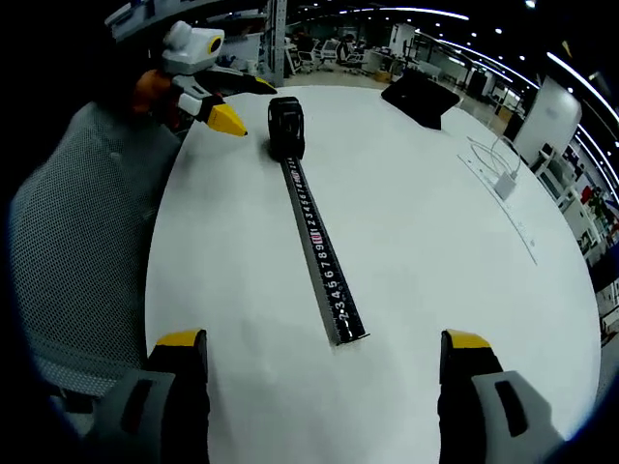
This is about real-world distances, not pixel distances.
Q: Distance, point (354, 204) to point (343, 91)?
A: 511 mm
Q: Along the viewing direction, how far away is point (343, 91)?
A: 529 mm.
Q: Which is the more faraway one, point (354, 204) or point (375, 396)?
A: Point (354, 204) sits farther back.
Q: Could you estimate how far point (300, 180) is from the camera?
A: It's 250 mm away.
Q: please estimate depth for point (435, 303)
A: About 182 mm.
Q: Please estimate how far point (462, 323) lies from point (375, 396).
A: roughly 123 mm
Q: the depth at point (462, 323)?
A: Approximately 168 mm.
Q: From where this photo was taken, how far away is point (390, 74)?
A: About 3322 mm from the camera.
